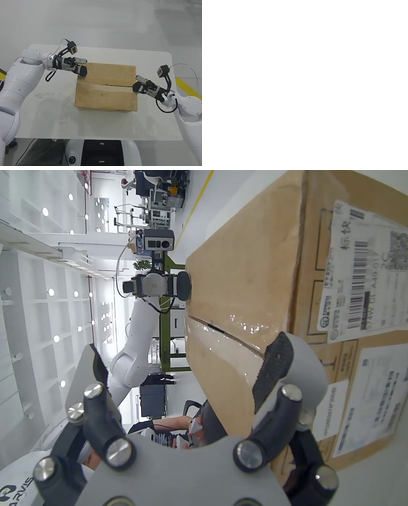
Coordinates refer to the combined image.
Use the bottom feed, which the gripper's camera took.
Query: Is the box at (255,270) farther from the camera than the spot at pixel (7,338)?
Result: Nope
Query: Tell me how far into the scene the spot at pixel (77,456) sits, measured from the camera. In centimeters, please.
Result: Looks like 6.3 cm.
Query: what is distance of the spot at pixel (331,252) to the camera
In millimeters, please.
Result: 92 mm.
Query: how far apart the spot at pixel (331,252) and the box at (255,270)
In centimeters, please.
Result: They're about 4.7 cm apart.
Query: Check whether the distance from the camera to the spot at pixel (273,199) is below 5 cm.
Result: Nope
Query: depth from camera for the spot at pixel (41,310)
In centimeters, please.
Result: Somewhere near 405.8 cm.
